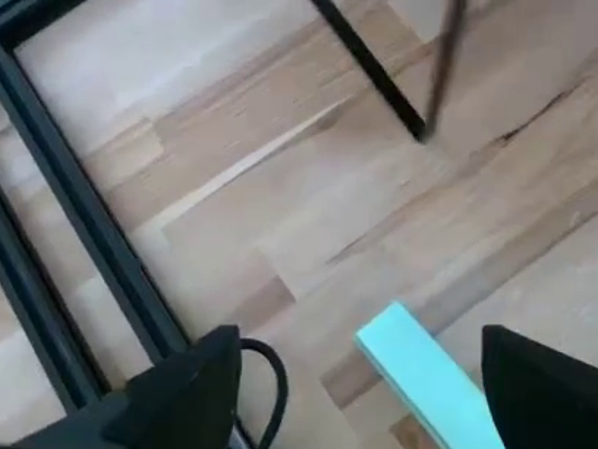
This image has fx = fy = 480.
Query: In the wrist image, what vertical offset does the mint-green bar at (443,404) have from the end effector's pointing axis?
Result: Nudge it 75 mm down.
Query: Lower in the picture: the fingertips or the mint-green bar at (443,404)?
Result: In the picture, the mint-green bar at (443,404) appears lower than the fingertips.
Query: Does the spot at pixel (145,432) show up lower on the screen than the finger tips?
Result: Yes.
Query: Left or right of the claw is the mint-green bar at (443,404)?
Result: Hmm, right.
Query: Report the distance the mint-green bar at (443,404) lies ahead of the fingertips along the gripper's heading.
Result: Approximately 83 mm.
